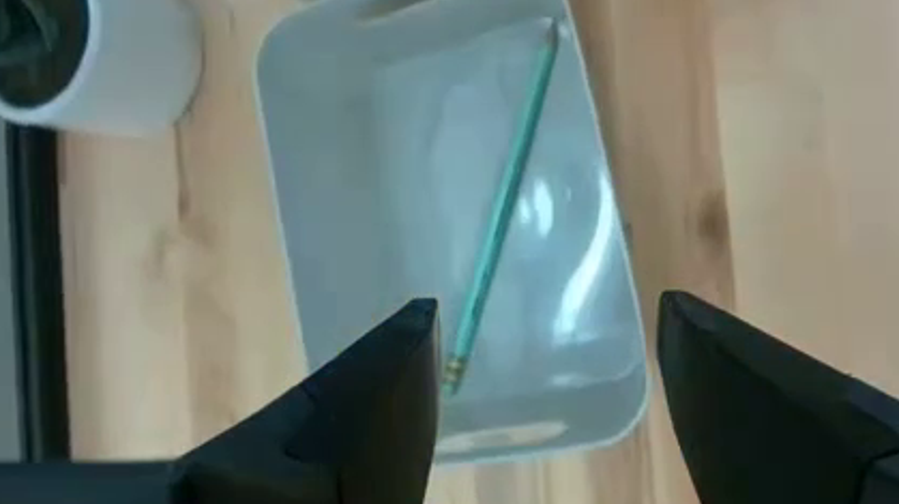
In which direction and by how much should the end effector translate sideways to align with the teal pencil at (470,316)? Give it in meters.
Left: 0.016 m.

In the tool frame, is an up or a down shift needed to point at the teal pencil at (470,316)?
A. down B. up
A

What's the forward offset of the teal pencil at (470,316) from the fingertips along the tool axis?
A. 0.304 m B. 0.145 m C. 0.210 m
C

